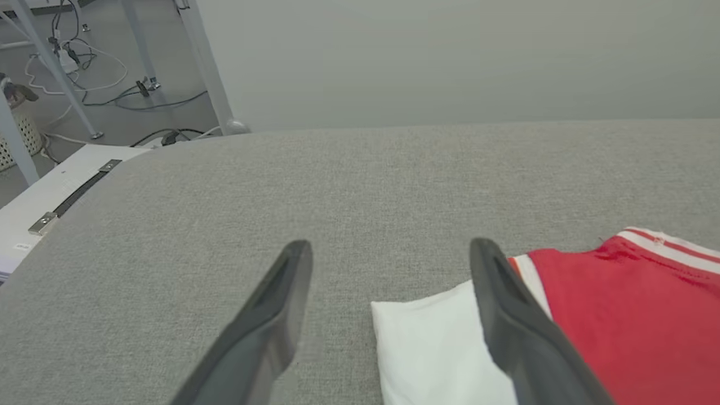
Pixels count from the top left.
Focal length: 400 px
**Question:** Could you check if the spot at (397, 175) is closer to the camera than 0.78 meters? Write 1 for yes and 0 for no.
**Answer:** 1

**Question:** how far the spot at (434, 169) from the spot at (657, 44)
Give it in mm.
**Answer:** Close to 443 millimeters.

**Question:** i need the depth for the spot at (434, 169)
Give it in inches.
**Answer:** I'd estimate 13.1 inches.

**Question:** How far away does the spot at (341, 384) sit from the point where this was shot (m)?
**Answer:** It's roughly 0.198 meters from the lens.

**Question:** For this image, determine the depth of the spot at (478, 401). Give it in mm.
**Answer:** Looks like 184 millimeters.

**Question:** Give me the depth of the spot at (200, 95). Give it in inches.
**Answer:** Maybe 56.2 inches.

